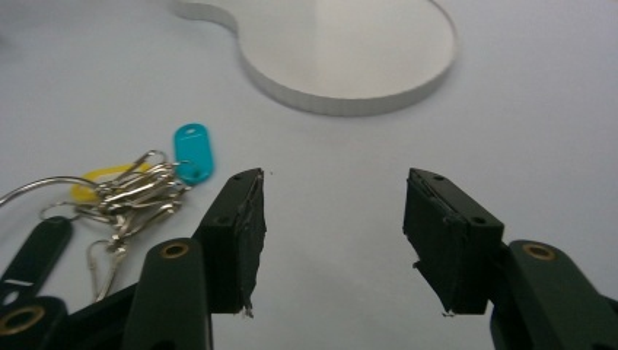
> Give your best guess for how wide the glossy turquoise plastic tag at x=193, y=152 is. Answer in a sentence.
Side to side, the width of the glossy turquoise plastic tag at x=193, y=152 is about 23 millimeters.
> How far is the glossy turquoise plastic tag at x=193, y=152 from me, looking through this camera? Answer in a sentence.
Seen from the camera, the glossy turquoise plastic tag at x=193, y=152 lies at a depth of 195 millimeters.
